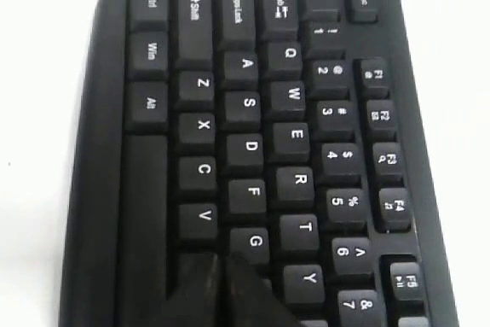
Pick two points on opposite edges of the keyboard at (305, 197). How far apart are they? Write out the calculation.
Actual span ≈ 14.5 cm
Endpoints: (73, 183), (436, 206)
Span in pixels = √((436 - 73)² + (206 - 183)²) = 364 px
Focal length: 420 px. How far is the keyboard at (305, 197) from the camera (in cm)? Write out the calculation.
Depth = focal length · actual span / span in pixels = 420 · 14.5 / 364 = 16.7 cm
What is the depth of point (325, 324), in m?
0.15
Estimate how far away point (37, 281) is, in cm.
16.8
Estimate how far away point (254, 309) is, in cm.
8.3
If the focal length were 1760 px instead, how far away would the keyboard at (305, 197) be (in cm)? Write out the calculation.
Depth = focal length · actual span / span in pixels = 1760 · 14.5 / 364 = 70.1 cm
